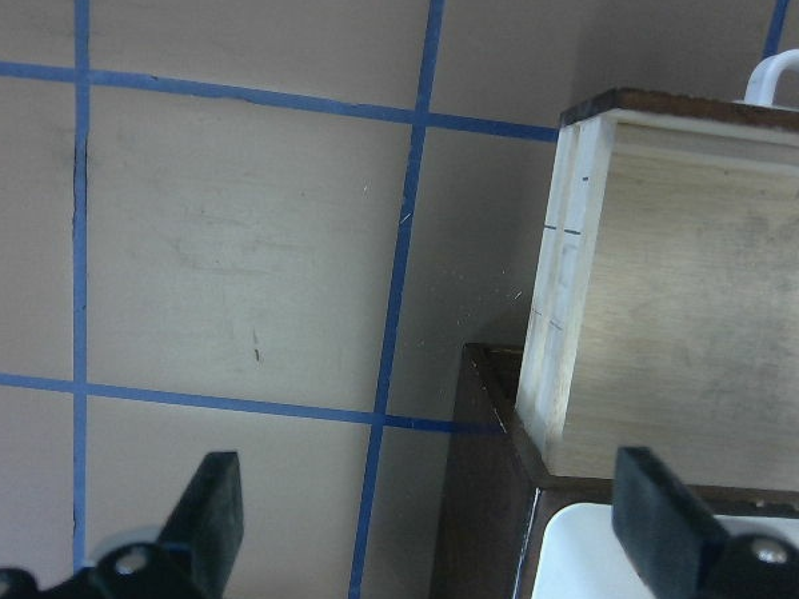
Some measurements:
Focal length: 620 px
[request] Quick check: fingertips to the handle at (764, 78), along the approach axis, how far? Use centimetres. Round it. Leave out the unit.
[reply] 17
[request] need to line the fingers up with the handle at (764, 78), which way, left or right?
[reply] right
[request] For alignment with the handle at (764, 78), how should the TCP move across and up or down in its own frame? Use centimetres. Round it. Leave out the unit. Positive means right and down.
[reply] (17, -12)
